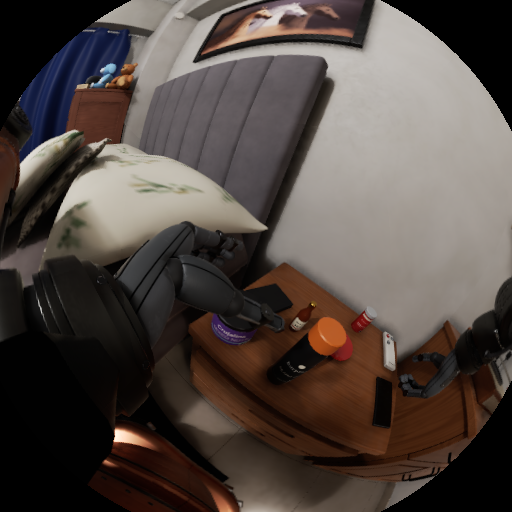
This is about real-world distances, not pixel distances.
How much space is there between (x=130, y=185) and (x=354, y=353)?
0.64 m

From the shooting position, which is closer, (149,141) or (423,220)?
(423,220)

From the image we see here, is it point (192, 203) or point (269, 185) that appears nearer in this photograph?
point (192, 203)

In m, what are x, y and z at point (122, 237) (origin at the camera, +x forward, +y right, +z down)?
(0.191, -0.189, -0.026)

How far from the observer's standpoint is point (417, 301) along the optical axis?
388mm

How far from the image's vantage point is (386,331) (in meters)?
0.48

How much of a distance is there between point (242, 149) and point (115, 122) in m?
1.29

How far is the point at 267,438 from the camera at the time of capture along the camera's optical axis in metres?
0.34

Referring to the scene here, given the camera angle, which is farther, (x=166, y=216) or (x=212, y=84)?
(x=212, y=84)

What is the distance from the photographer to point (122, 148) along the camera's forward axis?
23.83 inches

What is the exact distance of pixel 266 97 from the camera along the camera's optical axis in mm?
391

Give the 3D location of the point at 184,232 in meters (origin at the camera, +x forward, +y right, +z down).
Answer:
(0.097, -0.043, -0.014)

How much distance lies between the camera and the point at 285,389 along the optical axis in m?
0.25

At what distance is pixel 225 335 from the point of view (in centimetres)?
28.8

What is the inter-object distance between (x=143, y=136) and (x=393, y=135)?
61.13 inches

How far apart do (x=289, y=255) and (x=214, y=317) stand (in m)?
0.42

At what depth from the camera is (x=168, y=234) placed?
0.09m

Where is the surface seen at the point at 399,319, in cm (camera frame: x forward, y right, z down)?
(43.8, 52.1, 23.1)

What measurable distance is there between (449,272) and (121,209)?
2.779ft

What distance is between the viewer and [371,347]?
0.40 metres

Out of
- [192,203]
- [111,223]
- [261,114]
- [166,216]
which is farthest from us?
[261,114]

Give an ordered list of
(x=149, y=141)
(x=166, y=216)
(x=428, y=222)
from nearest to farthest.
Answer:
(x=166, y=216) → (x=428, y=222) → (x=149, y=141)

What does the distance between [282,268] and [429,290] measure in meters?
0.55
